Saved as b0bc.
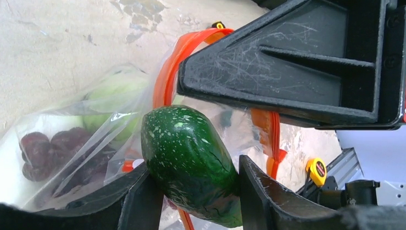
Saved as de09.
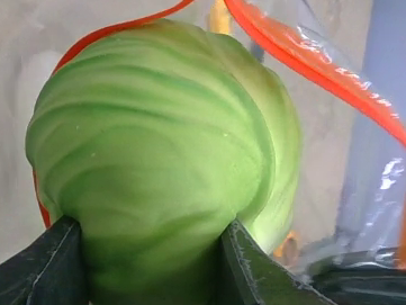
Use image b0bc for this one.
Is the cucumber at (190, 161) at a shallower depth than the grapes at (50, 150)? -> Yep
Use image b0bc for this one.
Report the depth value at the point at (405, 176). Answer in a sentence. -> The range from the camera to the point at (405, 176) is 0.649 metres.
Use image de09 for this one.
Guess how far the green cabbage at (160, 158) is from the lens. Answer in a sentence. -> In camera coordinates, the green cabbage at (160, 158) has a depth of 0.123 metres.
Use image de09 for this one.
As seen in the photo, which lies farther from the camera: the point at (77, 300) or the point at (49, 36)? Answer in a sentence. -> Depth comparison of the point at (77, 300) and the point at (49, 36): the farther is the point at (49, 36).
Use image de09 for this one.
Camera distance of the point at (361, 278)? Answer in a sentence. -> The point at (361, 278) lies at roughly 0.150 metres from the camera.
